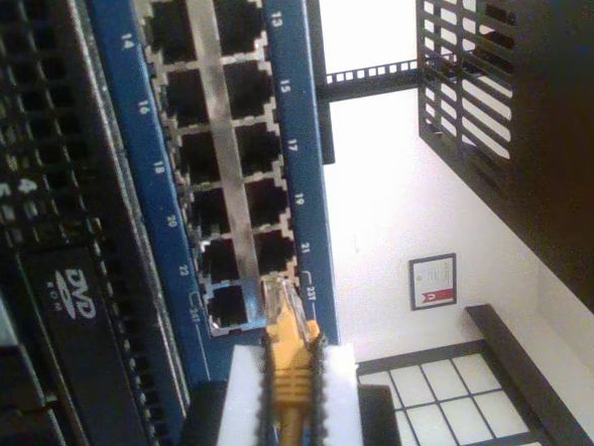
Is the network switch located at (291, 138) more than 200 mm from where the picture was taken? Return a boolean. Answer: false
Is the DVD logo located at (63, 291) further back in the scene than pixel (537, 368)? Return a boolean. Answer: false
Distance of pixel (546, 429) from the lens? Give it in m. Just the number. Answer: 3.671
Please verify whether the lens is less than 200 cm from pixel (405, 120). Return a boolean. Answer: false
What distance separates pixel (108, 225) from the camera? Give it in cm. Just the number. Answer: 13.3
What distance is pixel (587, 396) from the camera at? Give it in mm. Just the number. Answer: 3853
